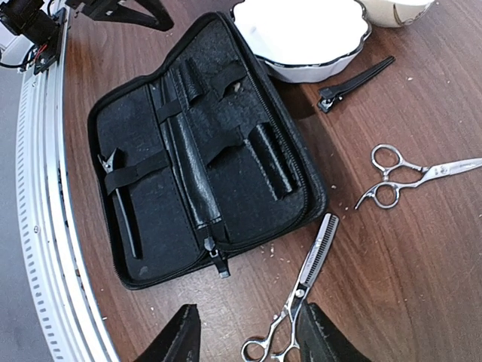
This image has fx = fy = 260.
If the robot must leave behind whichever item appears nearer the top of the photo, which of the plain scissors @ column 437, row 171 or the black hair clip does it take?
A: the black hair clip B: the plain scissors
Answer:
B
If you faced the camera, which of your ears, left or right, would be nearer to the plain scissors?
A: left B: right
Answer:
A
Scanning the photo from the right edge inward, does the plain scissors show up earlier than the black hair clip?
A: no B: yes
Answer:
B
